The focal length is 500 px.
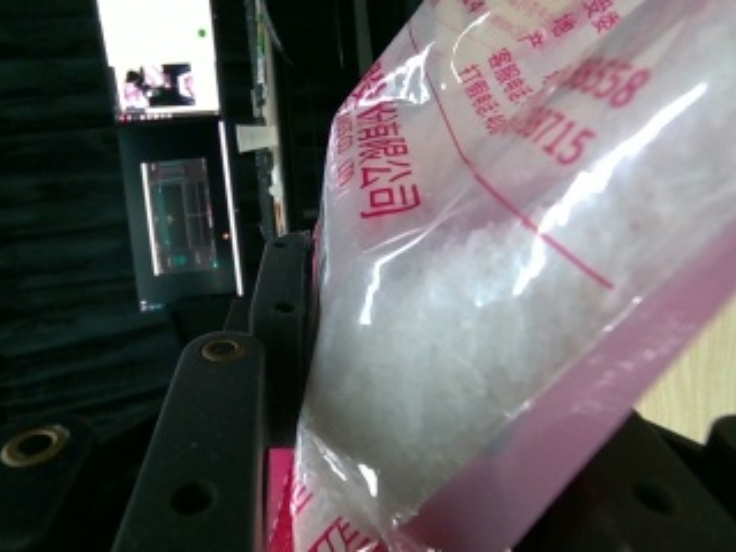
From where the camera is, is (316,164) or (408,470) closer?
(408,470)

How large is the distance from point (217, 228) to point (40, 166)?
85.2cm

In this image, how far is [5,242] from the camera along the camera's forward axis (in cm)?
190.5

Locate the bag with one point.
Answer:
(530, 251)

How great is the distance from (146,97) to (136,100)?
0.108 feet

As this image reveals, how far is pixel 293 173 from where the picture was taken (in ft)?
4.185

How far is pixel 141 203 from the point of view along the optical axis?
65.70 inches

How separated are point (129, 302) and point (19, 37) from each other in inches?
44.24

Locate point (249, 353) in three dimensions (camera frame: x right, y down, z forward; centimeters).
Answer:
(-1.9, 1.2, 7.8)

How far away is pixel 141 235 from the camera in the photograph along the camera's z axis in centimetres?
168.0

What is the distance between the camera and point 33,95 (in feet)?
6.098

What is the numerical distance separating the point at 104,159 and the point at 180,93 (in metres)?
0.504

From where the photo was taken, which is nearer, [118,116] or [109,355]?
[118,116]

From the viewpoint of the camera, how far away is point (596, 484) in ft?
0.201

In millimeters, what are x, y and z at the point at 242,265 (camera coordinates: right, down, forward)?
(-446, -37, 1739)

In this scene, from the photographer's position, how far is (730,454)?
67 millimetres

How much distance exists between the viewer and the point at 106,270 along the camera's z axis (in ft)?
6.487
